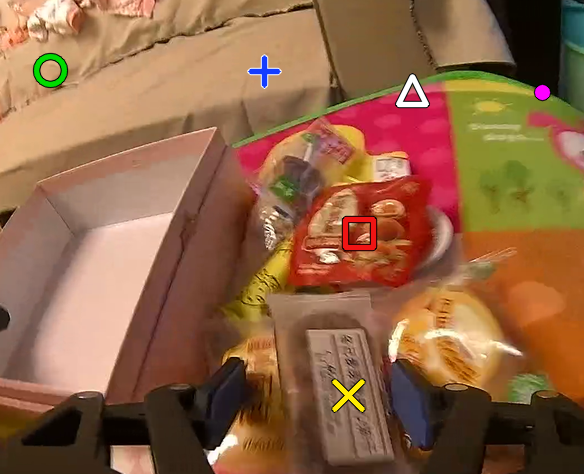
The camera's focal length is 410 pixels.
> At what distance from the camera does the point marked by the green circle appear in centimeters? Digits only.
140.2
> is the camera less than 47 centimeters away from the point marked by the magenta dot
Yes.
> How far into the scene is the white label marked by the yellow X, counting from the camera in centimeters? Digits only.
14.8
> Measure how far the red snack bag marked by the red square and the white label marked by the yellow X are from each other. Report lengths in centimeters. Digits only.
9.3
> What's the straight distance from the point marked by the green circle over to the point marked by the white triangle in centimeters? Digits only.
160.4
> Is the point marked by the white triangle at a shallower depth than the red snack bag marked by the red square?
No.
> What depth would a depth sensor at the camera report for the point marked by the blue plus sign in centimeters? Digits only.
76.4
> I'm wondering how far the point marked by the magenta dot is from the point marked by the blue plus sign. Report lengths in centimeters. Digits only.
54.5
